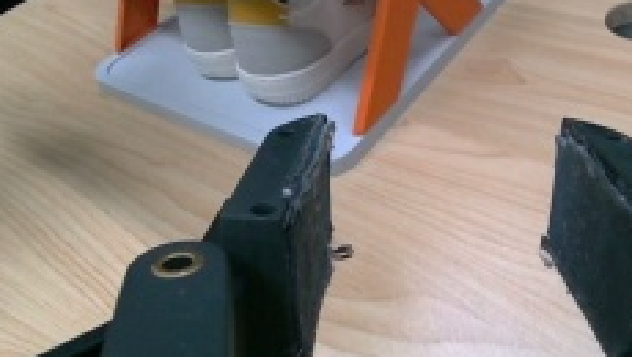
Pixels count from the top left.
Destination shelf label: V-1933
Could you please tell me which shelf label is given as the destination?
The destination shelf label is V-1933.
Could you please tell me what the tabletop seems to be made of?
Wood or wood-effect laminate
camera to the sneakers @ [281, 9] distance pls
I need it in centimetres.
Approx. 33.8 cm.
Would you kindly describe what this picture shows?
Two dark gripper fingers reach over a pale wood-grain table, with a pair of light-coloured shoes on a grey board between orange supports behind them.
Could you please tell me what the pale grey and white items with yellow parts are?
They appear to be a pair of shoes.
